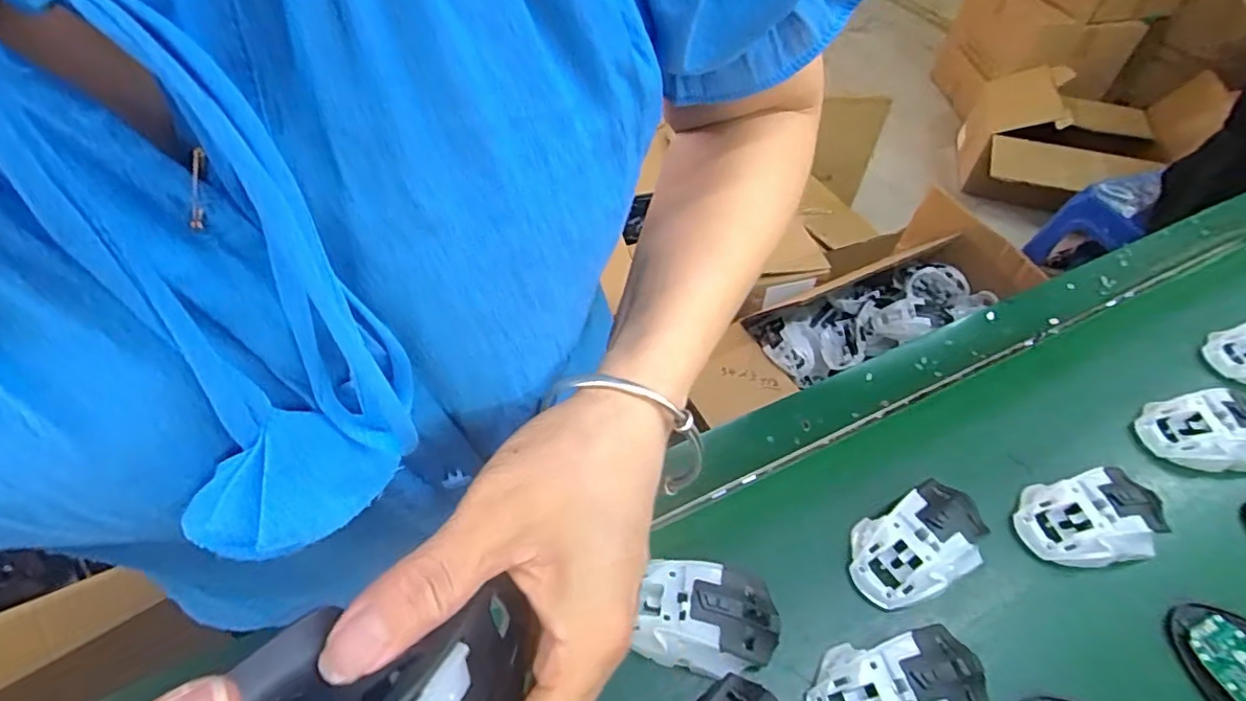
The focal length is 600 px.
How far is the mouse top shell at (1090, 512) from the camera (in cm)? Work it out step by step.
Endpoints: (1015, 531), (1162, 505)
Actual span ~ 11.4 cm
Span in the image = sqrt((1162 - 1015)**2 + (531 - 505)**2) = 149 px
Depth = focal length * actual span / span in the image = 600 * 11.4 / 149 = 45.9 cm
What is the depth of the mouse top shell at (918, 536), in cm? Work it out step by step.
Endpoints: (854, 586), (978, 510)
Actual span ~ 10.7 cm
Span in the image = sqrt((978 - 854)**2 + (586 - 510)**2) = 145 px
Depth = focal length * actual span / span in the image = 600 * 10.7 / 145 = 44.3 cm
